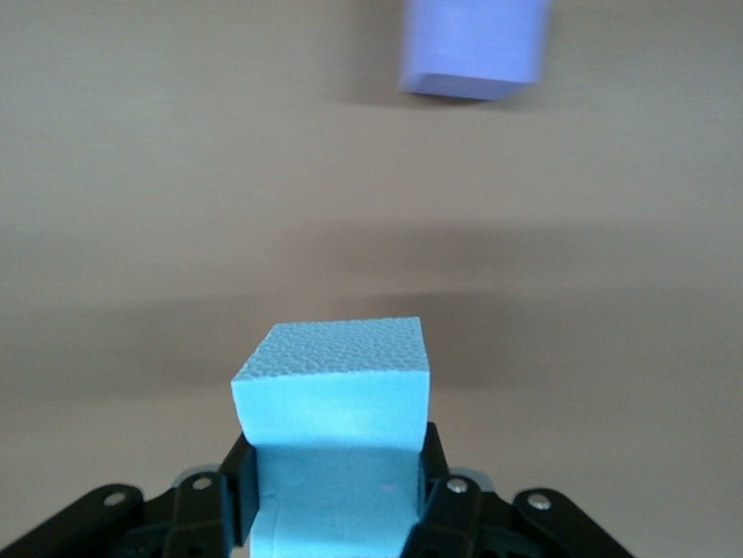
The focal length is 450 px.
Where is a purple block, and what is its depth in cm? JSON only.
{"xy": [473, 49], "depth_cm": 22.8}
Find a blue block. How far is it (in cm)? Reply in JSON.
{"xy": [331, 394], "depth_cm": 12.8}
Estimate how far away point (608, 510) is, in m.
0.37
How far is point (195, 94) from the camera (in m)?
0.28
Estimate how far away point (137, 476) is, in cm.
33.3
